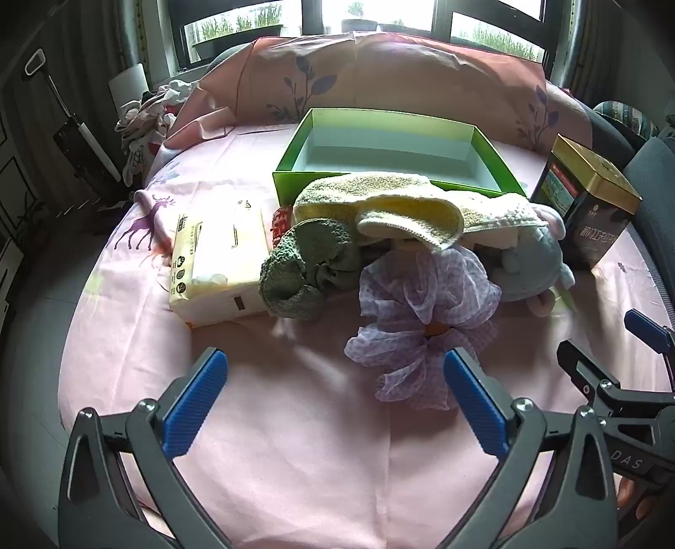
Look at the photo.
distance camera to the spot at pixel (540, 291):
7 inches
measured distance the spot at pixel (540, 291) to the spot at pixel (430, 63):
22 inches
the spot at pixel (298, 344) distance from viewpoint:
8 inches
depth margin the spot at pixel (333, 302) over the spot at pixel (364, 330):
3 inches
